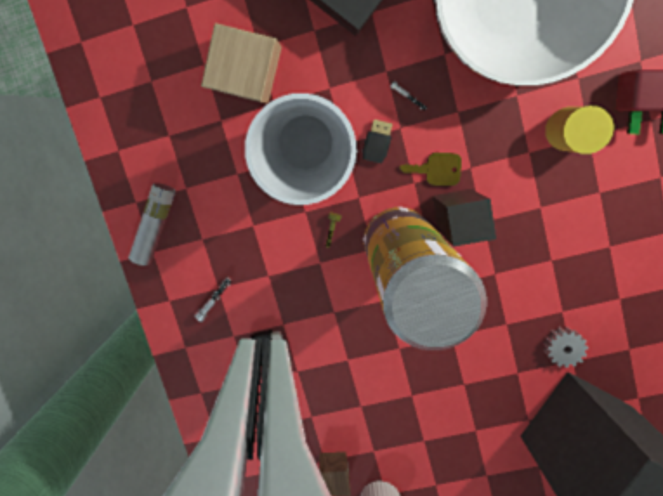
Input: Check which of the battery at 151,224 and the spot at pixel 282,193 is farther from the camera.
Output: The battery at 151,224
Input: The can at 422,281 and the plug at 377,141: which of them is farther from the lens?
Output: The plug
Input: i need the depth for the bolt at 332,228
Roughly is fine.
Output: 37 cm
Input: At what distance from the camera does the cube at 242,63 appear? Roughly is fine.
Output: 30 cm
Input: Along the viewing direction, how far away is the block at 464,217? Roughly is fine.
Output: 33 cm
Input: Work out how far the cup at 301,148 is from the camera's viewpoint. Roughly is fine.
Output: 36 cm
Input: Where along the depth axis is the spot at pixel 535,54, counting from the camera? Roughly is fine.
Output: 33 cm
